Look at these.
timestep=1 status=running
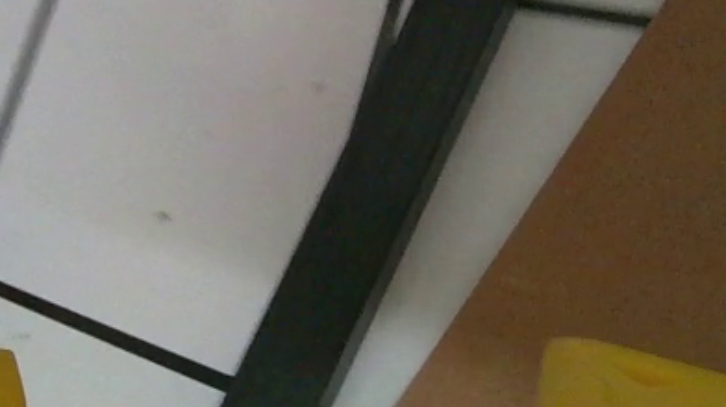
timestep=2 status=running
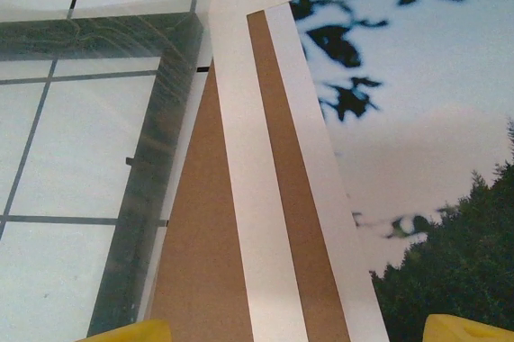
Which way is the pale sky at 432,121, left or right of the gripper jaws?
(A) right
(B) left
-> (A)
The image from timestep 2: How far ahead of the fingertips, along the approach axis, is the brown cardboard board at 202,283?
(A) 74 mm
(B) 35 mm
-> (A)
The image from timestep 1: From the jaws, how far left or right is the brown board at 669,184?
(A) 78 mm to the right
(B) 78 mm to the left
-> (A)
